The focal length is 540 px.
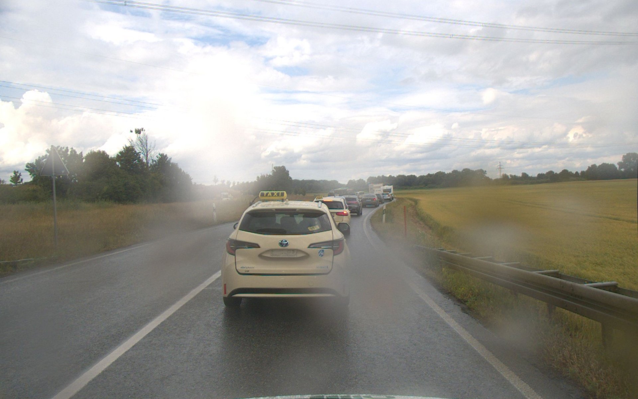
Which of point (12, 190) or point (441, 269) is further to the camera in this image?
point (12, 190)

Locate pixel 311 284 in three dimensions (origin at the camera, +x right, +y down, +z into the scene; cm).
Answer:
(-15, 101, 647)

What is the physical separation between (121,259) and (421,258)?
7390 mm

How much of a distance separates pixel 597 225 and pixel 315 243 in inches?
1093

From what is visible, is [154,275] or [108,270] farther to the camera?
[108,270]

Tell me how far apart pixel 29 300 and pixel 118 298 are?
1.27 metres

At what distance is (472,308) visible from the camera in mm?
7465

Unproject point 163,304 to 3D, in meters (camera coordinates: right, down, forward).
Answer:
(-2.31, 1.49, 7.73)

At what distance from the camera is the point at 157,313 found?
7.07m

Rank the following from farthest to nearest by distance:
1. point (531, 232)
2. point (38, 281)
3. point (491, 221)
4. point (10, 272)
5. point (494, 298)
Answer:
point (491, 221), point (531, 232), point (10, 272), point (38, 281), point (494, 298)

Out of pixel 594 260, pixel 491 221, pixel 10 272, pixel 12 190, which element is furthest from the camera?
pixel 12 190

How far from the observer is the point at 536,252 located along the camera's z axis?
17146 millimetres

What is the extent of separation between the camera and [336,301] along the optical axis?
24.6 feet

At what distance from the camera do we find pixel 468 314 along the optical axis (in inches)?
283

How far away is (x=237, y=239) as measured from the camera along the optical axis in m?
6.62

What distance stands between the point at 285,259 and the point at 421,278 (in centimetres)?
442

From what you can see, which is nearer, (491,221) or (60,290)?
(60,290)

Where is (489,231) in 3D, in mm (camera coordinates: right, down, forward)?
(8386, 1725, 27190)

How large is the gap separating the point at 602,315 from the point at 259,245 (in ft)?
12.1

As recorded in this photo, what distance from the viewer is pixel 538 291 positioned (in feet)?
21.3

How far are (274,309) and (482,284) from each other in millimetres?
3504

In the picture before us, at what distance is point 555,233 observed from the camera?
86.7ft

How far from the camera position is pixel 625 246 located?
20124mm
